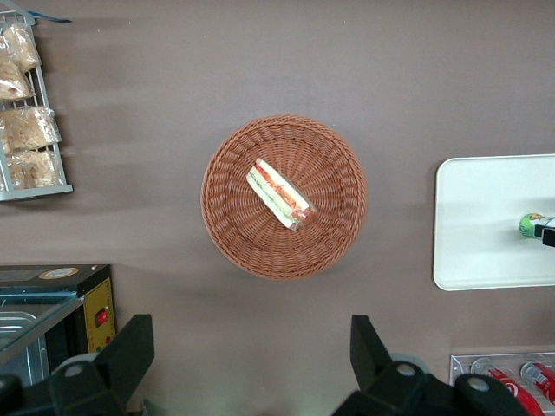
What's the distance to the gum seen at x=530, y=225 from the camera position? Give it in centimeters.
Approximately 61.6 cm.
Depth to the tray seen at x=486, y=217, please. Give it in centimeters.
It's roughly 63.4 cm from the lens.
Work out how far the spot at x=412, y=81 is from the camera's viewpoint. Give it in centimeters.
59.4 cm from the camera.
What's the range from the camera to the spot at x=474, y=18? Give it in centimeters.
Close to 58.0 cm.
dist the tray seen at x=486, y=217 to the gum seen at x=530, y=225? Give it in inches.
2.9 in
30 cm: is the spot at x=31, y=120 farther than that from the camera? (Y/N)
Y
